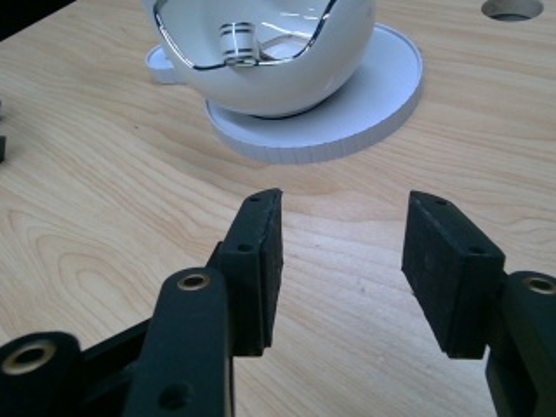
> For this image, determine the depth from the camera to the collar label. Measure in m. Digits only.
Not in the image
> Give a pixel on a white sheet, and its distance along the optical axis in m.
White sheet not visible
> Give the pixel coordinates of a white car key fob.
No white car key fob in this image
